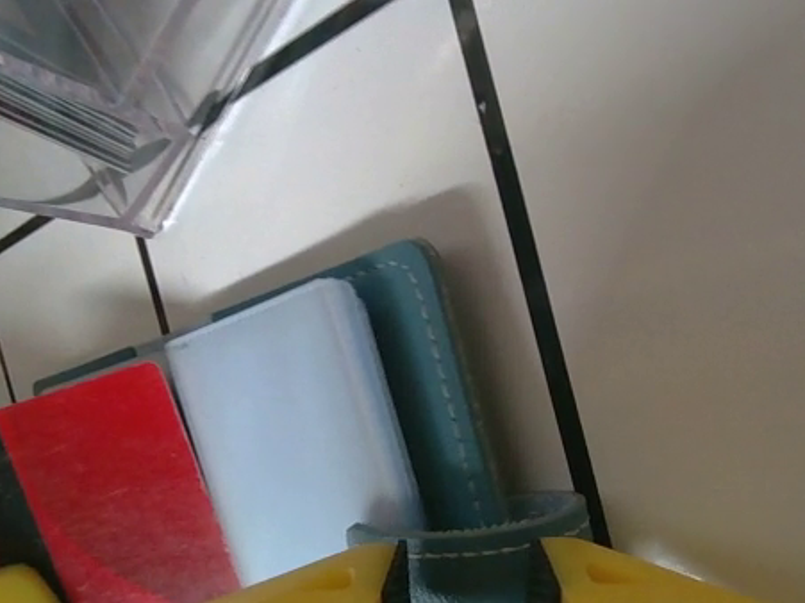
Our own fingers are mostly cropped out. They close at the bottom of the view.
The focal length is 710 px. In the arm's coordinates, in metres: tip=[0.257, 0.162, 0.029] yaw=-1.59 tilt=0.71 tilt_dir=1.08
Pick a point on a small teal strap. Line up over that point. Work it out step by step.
Small teal strap: pixel (459, 548)
Spot straight below the gripper: (487, 566)
Error right in the image ~ -0.004 m
Error up in the image ~ 0.002 m
Image right, in the arm's axes = (cos(yaw), sin(yaw)) = (cos(-1.59), sin(-1.59)) = (-0.019, -1.000)
Image up, in the arm's axes = (-sin(yaw), cos(yaw)) = (1.000, -0.019)
Move = error right * image right + error up * image up = -0.004 * (-0.019, -1.000) + 0.002 * (1.000, -0.019) = (0.002, 0.004) m
Target = tip + move = (0.257, 0.162) + (0.002, 0.004) = (0.259, 0.166) m
Length of the move = sqrt(0.002**2 + 0.004**2) = 0.004 m
Lined up before the move (within 0.02 m)? 0.004 < 0.02, so yes
